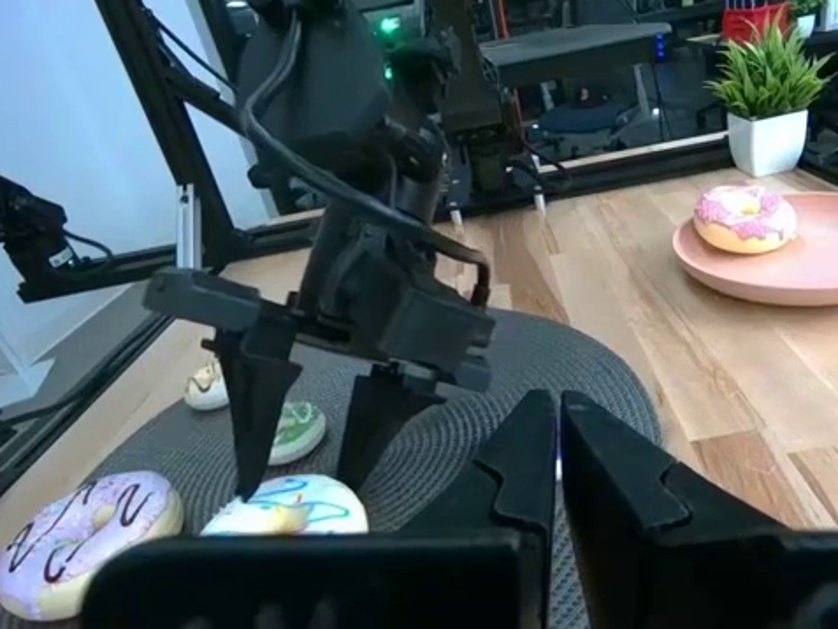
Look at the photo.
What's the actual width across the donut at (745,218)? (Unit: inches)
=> Approximately 3.3 inches.
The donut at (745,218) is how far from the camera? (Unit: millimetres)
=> I'd estimate 478 millimetres.
